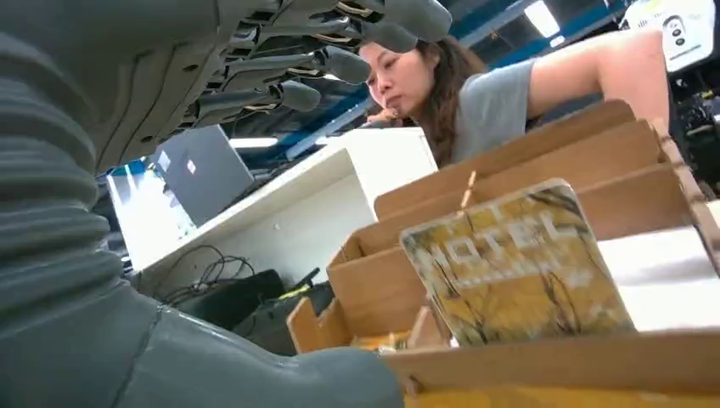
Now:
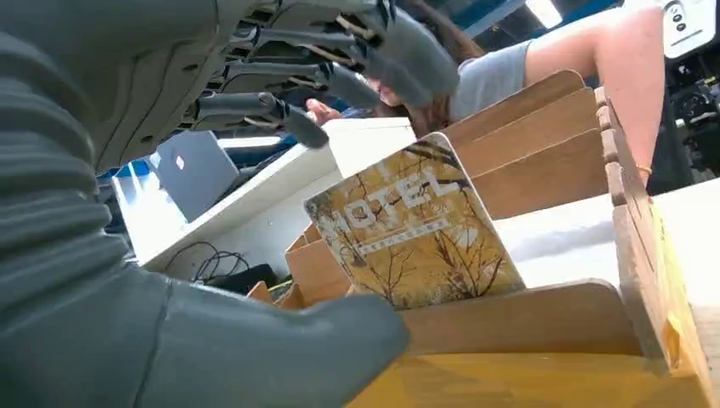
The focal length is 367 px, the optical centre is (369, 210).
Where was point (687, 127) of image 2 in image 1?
[684, 140]
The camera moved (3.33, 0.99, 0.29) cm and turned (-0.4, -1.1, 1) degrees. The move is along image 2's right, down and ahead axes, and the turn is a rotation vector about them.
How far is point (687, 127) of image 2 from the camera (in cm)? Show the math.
Same point in image 1: (684, 140)
Lens distortion: small
Without the rotation = (684, 140) rotated by (0.4, 1.1, -1) degrees = (696, 130)
Shift in x = 696 − 687 = 9 px, too small to triangulate
Estimated depth ≈ 140.5 cm
